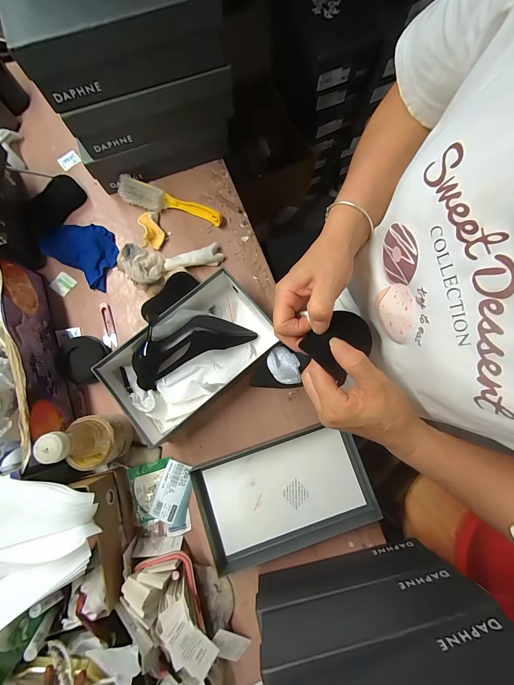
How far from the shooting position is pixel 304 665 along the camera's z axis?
1.126ft

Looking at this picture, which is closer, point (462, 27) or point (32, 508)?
point (462, 27)

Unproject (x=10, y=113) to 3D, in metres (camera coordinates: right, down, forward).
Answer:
(-0.559, -0.520, 0.662)

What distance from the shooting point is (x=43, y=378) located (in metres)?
0.512

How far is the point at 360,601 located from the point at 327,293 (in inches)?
17.72

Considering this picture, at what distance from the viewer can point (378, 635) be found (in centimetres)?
35.7

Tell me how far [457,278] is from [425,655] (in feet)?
1.337

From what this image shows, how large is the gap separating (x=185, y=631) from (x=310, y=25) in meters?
1.432

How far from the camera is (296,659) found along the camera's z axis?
0.352m

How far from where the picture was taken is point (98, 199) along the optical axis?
653mm

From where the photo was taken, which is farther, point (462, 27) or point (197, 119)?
point (197, 119)

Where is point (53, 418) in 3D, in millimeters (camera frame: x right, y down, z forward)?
(-354, 132, 507)

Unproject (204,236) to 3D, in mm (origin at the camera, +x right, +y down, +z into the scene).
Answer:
(-116, -234, 647)

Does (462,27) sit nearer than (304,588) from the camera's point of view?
Yes

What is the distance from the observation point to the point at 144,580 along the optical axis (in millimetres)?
450

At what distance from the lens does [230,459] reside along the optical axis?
562 mm

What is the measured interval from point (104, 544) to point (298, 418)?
1.252 ft

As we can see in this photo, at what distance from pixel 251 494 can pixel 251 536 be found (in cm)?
7.3

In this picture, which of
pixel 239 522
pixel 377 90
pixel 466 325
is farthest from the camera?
pixel 377 90

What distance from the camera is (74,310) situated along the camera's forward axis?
61.1cm

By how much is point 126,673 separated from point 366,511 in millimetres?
430

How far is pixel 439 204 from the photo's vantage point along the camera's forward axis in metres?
0.214

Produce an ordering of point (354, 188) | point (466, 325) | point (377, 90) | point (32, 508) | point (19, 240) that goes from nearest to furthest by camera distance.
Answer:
point (466, 325), point (354, 188), point (32, 508), point (19, 240), point (377, 90)
